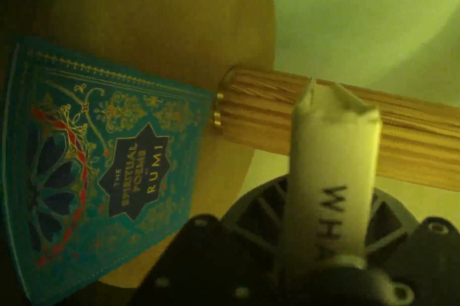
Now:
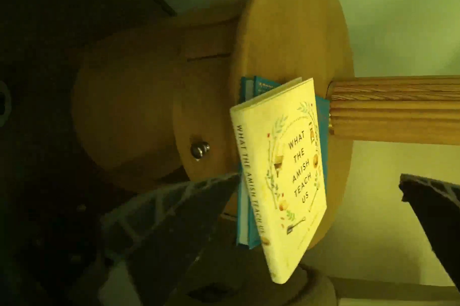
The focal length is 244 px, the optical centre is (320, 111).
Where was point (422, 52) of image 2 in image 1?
[354, 61]
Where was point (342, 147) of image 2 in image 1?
[234, 155]
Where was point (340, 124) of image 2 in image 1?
[232, 123]
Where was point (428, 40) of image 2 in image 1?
[363, 50]
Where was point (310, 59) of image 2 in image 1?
[199, 27]
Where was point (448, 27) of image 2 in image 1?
[386, 40]
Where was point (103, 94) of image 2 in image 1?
out of view
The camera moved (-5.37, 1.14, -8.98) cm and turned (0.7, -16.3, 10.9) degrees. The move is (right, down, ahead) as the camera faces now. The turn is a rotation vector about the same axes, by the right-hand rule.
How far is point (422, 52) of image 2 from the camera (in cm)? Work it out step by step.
Same point in image 1: (354, 61)
Lens distortion: small
With the camera's turn undone = (354, 61) rotated by (-0.7, 16.3, -10.9) degrees = (418, 47)
Parallax in y = 47 - 52 = -5 px, too small to triangulate
Depth ≈ 80.3 cm
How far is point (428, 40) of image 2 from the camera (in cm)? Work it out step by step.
Same point in image 1: (363, 50)
Lens distortion: small
With the camera's turn undone = (363, 50) rotated by (-0.7, 16.3, -10.9) degrees = (426, 33)
Parallax in y = 33 - 40 = -7 px, too small to triangulate
Depth ≈ 74.2 cm
